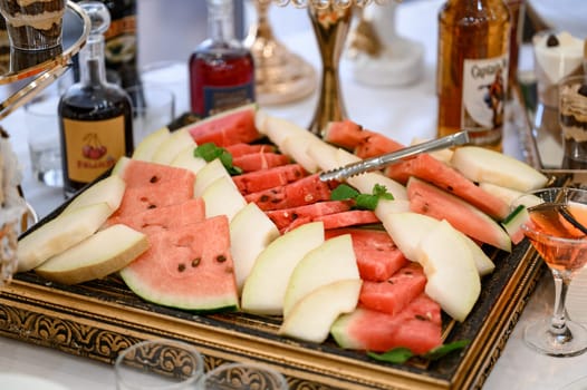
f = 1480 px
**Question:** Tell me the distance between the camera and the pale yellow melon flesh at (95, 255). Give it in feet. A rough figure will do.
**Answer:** 5 ft

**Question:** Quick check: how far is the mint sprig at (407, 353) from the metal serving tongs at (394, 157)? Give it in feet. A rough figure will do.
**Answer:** 1 ft

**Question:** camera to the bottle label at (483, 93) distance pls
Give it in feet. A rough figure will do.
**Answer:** 6 ft

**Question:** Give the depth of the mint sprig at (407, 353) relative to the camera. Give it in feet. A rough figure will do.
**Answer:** 4 ft

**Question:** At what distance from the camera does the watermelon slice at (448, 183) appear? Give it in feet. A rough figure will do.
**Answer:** 5 ft

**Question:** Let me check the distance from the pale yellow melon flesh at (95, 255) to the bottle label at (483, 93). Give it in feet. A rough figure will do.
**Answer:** 2 ft

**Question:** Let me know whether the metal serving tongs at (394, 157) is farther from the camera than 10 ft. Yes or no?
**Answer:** No

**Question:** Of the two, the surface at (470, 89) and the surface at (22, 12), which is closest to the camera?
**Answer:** The surface at (22, 12)

